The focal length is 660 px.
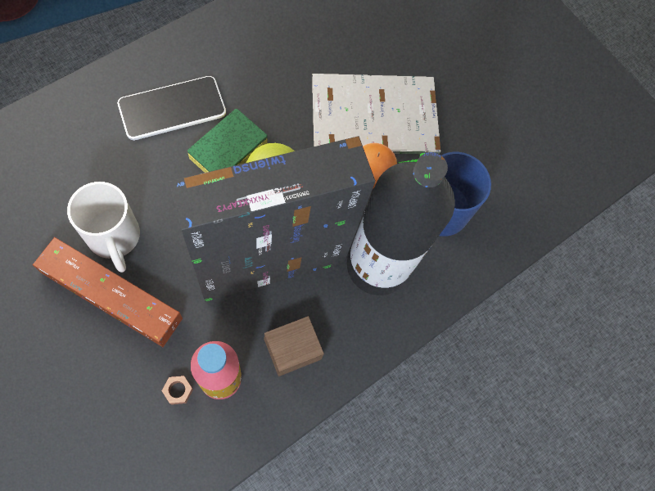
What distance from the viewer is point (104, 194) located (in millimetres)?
855

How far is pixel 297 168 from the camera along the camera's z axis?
0.66 metres

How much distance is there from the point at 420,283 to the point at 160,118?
1.450 feet

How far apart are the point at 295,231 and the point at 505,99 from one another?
1.584ft

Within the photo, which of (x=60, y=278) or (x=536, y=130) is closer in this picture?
(x=60, y=278)

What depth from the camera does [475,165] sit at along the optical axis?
89.1 cm

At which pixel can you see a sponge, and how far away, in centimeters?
(228, 143), 93.3 centimeters

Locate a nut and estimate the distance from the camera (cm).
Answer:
(170, 384), 82.4 cm

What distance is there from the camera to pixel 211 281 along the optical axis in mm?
806

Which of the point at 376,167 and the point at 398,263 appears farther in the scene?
the point at 376,167

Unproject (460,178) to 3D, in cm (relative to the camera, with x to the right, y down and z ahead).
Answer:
(18.9, -9.5, 94.0)

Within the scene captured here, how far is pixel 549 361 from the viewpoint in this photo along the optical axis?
1551 mm

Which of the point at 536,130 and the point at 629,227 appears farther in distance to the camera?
the point at 629,227

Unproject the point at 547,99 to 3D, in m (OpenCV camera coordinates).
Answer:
(0.345, -0.230, 1.037)

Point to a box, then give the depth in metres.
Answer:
[108,291], 0.835 metres

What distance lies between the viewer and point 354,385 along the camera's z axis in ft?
2.83

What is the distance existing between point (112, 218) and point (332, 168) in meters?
0.39

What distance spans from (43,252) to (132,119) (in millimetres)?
232

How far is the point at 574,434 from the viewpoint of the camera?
149.9 cm

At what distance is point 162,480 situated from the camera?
0.80 meters
